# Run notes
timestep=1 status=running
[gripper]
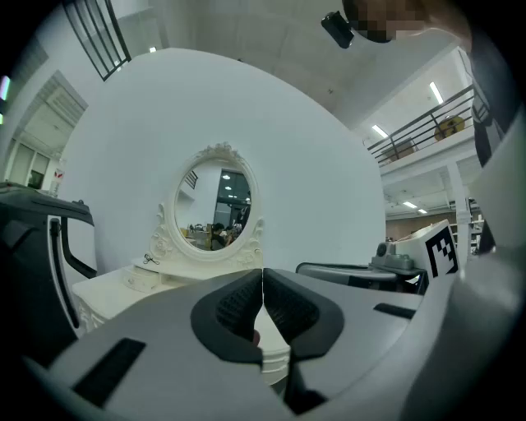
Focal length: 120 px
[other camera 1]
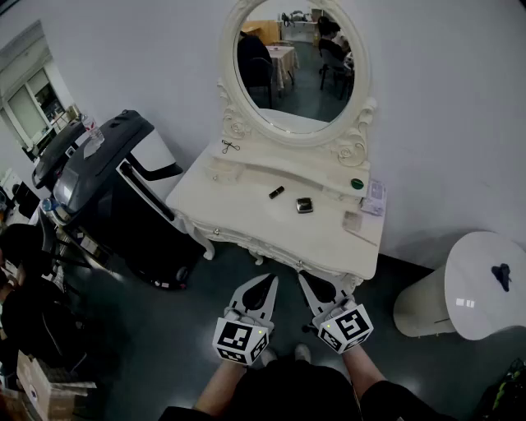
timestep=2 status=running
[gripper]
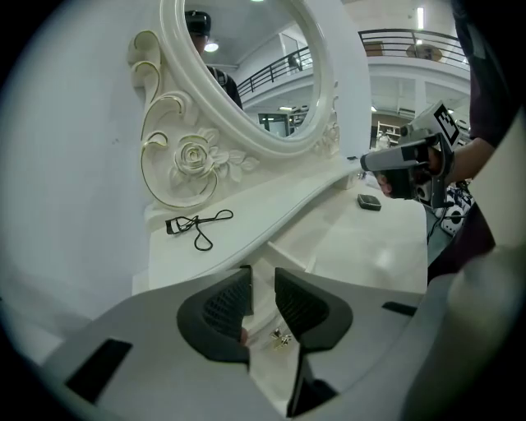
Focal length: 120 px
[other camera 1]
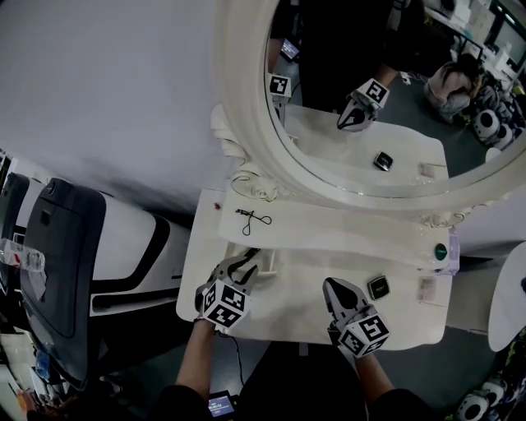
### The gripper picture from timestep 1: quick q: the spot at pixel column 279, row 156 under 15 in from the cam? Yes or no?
no

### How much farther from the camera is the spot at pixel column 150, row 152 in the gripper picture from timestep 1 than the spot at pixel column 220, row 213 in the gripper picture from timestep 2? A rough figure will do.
17 in

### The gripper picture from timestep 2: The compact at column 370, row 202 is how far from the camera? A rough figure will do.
12 in

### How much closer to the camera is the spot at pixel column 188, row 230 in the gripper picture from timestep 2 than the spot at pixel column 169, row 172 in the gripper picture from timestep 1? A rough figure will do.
19 in

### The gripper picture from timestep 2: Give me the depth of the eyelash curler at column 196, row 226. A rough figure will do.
7 in

